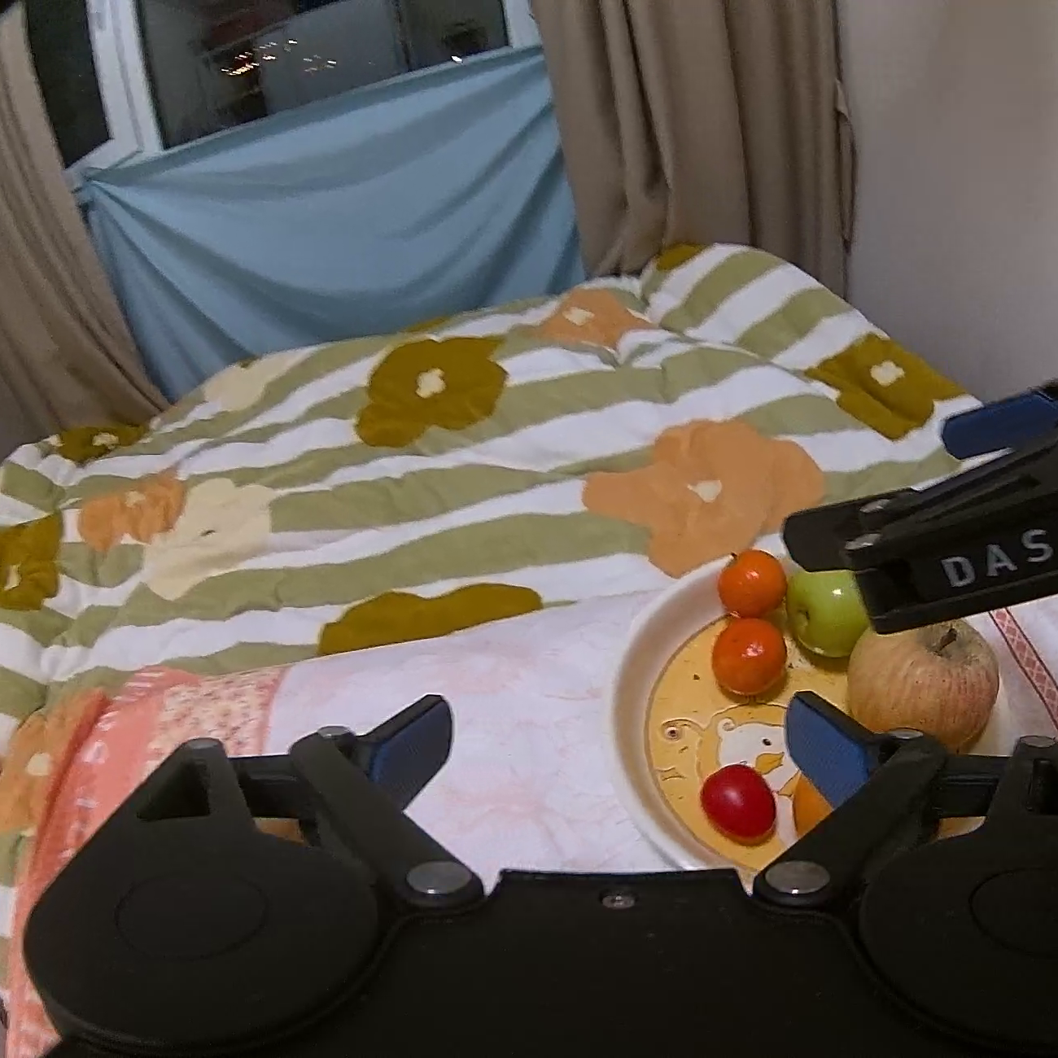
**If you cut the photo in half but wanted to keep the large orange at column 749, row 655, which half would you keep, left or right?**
Right

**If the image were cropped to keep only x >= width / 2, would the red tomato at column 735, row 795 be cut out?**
No

